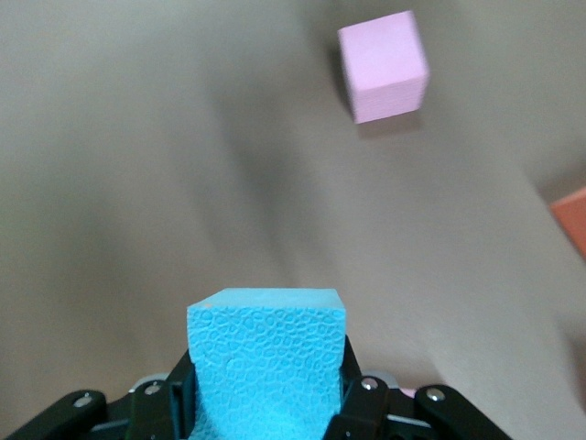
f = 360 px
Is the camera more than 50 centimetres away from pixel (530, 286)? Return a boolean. False
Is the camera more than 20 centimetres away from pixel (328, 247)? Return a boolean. True
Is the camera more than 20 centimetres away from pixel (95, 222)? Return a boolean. True
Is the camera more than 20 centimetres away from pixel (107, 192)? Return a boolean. True
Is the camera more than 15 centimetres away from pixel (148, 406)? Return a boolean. False
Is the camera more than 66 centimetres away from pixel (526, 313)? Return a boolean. False
